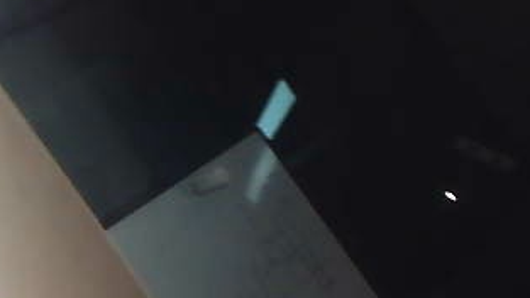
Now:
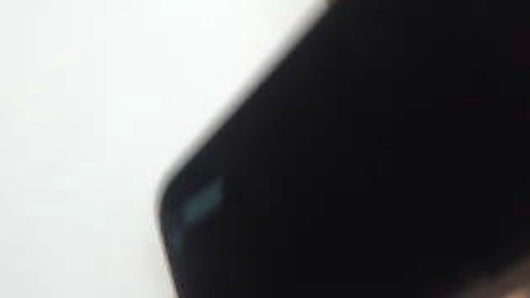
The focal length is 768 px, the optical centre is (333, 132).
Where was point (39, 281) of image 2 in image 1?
out of view
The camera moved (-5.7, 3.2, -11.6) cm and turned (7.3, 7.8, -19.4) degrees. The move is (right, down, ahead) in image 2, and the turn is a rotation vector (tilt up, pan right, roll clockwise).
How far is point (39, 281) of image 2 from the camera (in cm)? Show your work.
Match in image 1: out of view, so can't triangulate
Depth ≈ 28.6 cm
